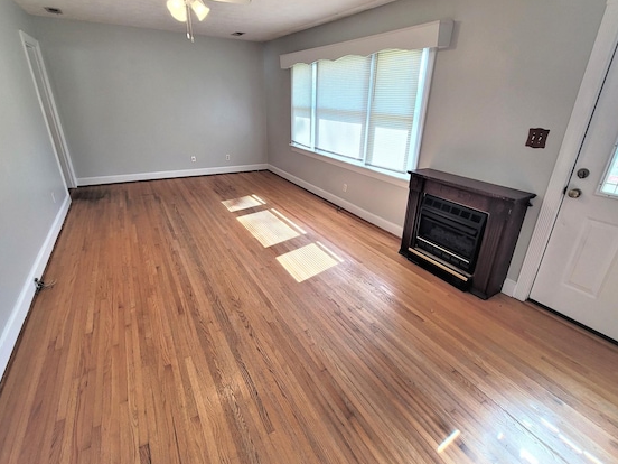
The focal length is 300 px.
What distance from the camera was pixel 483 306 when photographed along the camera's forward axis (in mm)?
2310

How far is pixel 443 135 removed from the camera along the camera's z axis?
272 centimetres

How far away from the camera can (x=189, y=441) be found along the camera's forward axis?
4.49 feet

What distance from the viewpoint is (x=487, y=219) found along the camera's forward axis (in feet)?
7.54

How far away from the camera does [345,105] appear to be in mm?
3882

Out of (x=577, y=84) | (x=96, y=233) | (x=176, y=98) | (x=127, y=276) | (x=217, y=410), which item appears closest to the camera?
(x=217, y=410)

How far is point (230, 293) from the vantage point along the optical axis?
2.41m

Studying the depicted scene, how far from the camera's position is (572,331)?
6.80 feet

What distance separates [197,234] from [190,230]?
0.54 ft

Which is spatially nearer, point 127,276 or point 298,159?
point 127,276

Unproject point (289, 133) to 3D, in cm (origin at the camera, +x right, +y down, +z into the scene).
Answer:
(-35, -173, 532)

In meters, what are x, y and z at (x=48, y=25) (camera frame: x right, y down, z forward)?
(-3.57, -2.83, 4.08)

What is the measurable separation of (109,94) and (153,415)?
5.01 metres

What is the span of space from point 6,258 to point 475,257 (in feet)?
11.1

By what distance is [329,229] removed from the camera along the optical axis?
11.8 ft

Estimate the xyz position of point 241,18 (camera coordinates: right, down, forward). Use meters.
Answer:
(-0.86, -2.69, 3.78)

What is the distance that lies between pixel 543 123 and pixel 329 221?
2298mm

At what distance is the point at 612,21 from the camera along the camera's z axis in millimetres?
1685

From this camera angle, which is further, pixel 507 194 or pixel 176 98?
pixel 176 98

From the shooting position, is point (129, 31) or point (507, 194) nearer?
point (507, 194)

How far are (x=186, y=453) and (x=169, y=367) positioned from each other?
531 millimetres

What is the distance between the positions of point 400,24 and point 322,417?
10.8ft

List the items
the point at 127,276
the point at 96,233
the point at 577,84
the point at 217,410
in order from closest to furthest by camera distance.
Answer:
the point at 217,410 → the point at 577,84 → the point at 127,276 → the point at 96,233
